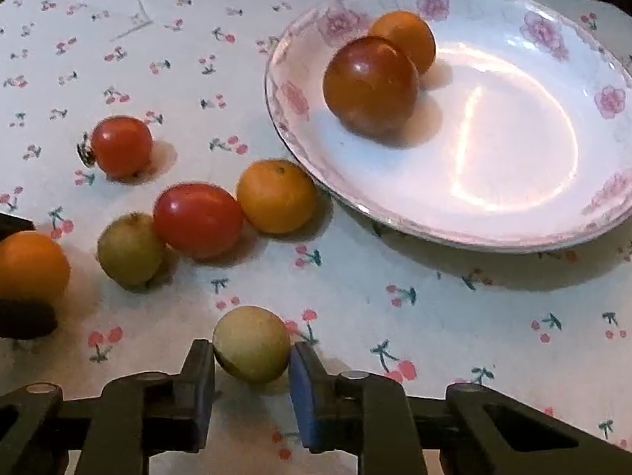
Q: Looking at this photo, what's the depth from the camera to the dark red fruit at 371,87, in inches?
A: Roughly 8.0 in.
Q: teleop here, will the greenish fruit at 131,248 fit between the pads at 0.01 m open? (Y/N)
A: N
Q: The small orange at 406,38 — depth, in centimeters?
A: It's roughly 22.4 cm from the lens.
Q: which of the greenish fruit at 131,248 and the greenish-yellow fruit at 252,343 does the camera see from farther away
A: The greenish fruit is deeper.
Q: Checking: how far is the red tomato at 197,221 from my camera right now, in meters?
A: It's 0.190 m away.
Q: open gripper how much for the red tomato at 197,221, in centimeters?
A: I'd put it at 3.6 cm.
